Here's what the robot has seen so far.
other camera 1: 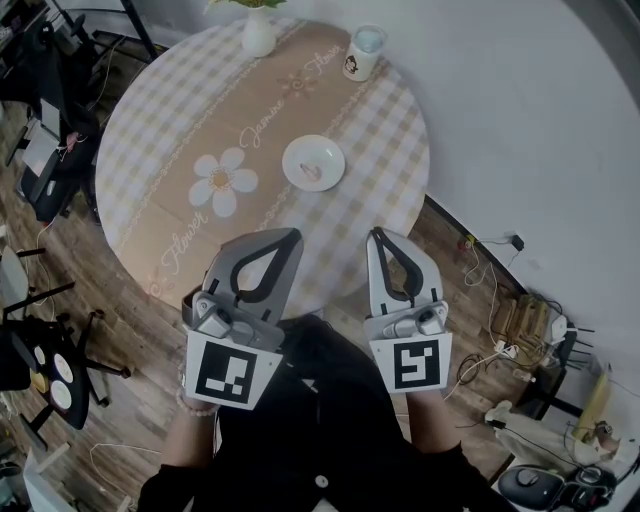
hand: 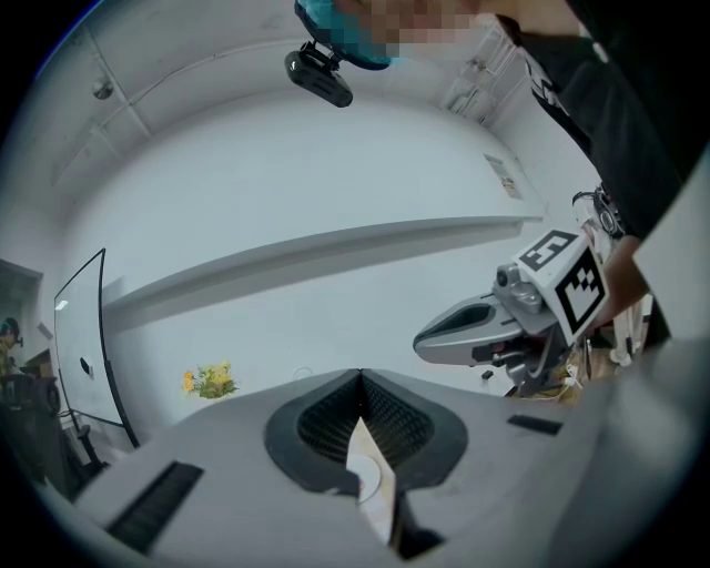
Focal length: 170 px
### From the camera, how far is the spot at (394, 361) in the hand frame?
82 centimetres

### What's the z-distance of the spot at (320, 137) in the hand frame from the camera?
82 centimetres

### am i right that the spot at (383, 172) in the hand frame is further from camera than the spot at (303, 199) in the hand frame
yep

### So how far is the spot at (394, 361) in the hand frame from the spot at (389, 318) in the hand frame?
23 centimetres

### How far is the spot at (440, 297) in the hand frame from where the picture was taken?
93 centimetres

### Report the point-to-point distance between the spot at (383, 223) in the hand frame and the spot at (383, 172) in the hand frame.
35 centimetres

